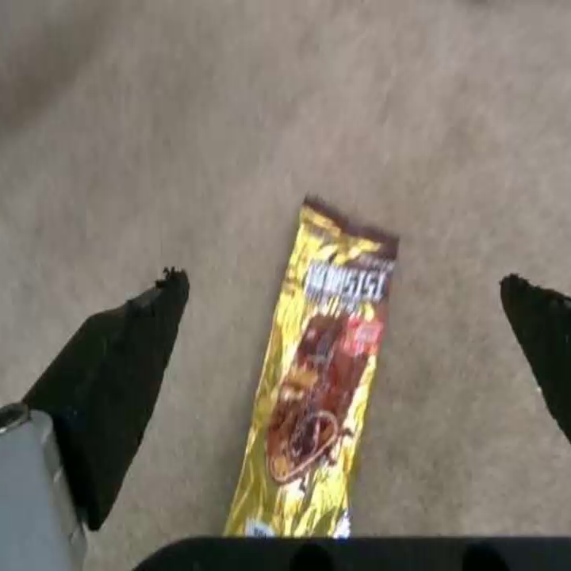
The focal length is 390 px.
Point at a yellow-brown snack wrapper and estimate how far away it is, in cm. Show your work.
Pixel: (323, 381)
Opposite edges: (262, 364), (370, 389)
Size in pixels = sqrt((370 - 262)^2 + (389 - 364)^2) = 111 px
Physical size: about 7.0 cm
Distance from the camera = focal length * physical size / size in pixels = 390 * 7.0 / 111 = 24.6 cm
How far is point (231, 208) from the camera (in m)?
0.288
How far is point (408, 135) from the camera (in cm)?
32.6
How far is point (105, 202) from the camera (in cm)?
27.9
